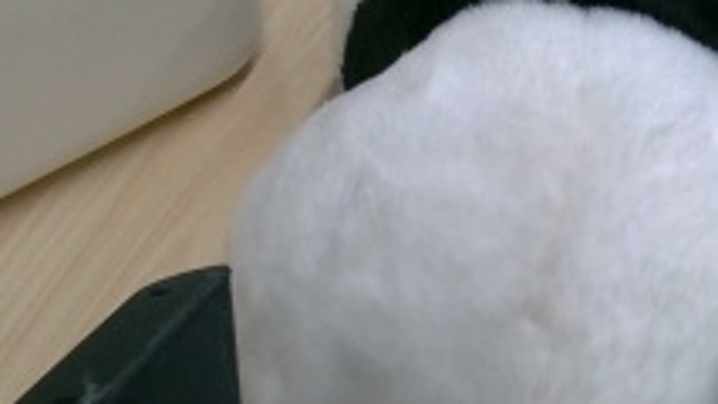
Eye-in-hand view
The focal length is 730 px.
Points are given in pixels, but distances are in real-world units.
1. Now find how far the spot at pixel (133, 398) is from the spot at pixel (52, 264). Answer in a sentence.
The distance separating the spot at pixel (52, 264) and the spot at pixel (133, 398) is roughly 199 mm.
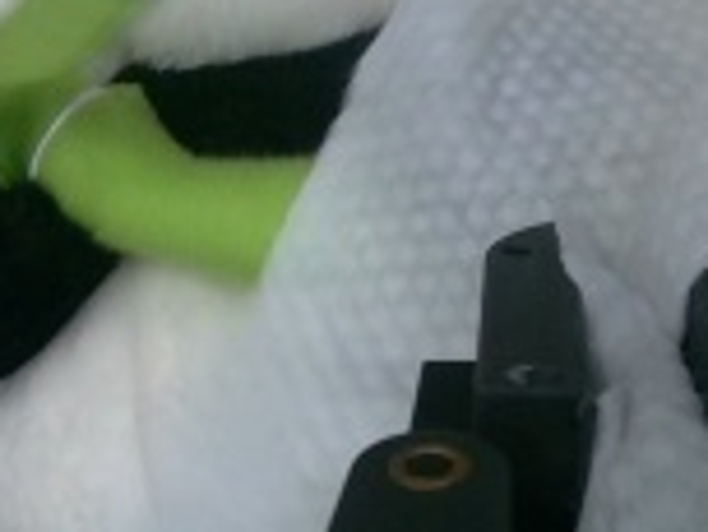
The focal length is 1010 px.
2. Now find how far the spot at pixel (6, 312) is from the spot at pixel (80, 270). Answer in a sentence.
The distance separating the spot at pixel (80, 270) and the spot at pixel (6, 312) is roughly 12 mm.
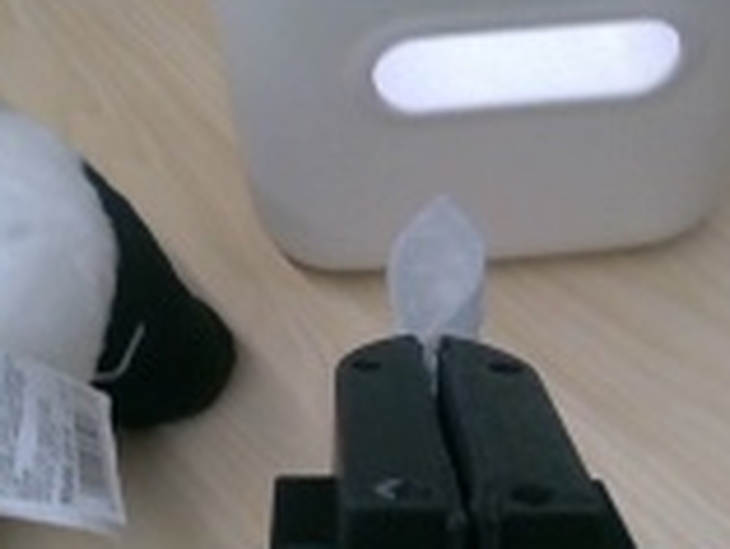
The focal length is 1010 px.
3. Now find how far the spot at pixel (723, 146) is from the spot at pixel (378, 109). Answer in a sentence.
The distance separating the spot at pixel (378, 109) and the spot at pixel (723, 146) is roughly 112 mm.
